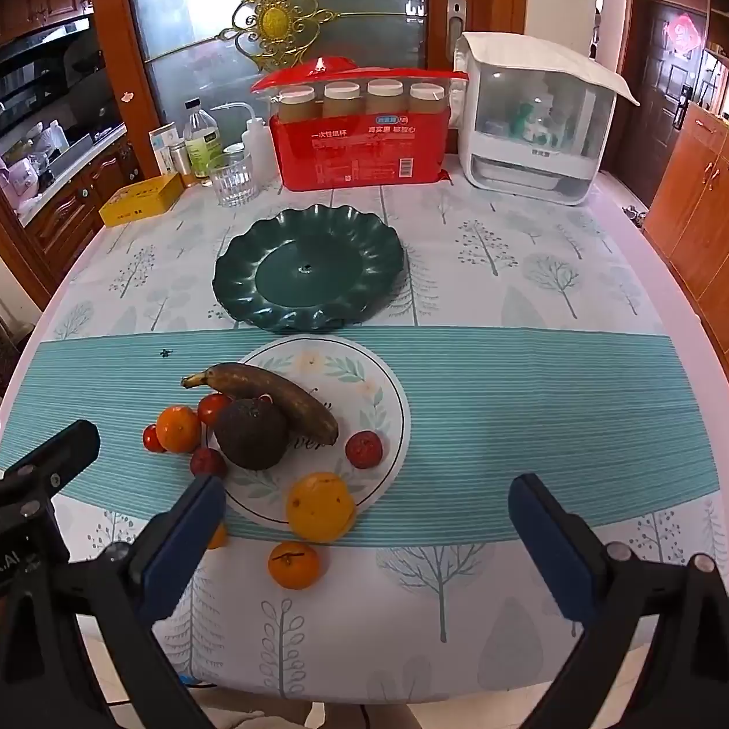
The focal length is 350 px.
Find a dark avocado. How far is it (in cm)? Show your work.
Position in the image: (251, 429)
Endpoints: (251, 398), (251, 469)
Apparent span = 469 - 398 = 71 px
True span ≈ 5.9 cm
Depth = focal length × true span / apparent span = 350 × 5.9 / 71 = 29.1 cm
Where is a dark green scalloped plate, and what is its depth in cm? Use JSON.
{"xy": [319, 267], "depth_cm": 43.5}
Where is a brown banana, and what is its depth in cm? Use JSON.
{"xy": [241, 382], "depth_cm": 31.5}
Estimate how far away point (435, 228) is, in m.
0.488
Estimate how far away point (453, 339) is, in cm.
37.6
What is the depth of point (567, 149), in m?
0.439
